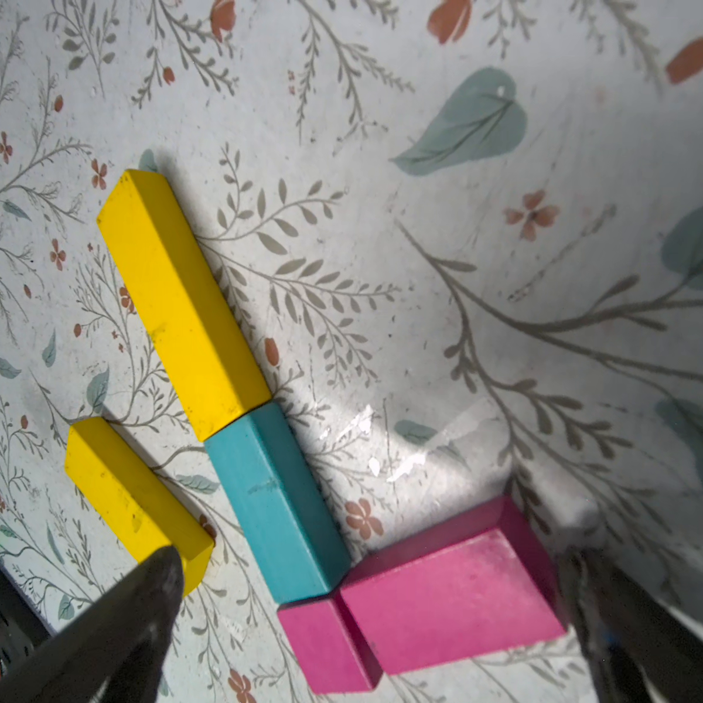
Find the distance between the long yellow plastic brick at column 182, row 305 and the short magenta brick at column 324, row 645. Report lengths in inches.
4.6 inches
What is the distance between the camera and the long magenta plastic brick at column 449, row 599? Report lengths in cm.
10.6 centimeters
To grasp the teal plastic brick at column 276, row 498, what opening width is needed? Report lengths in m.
0.031 meters
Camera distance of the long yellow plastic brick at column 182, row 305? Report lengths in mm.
135 millimeters
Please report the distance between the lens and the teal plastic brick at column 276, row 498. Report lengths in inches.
5.1 inches
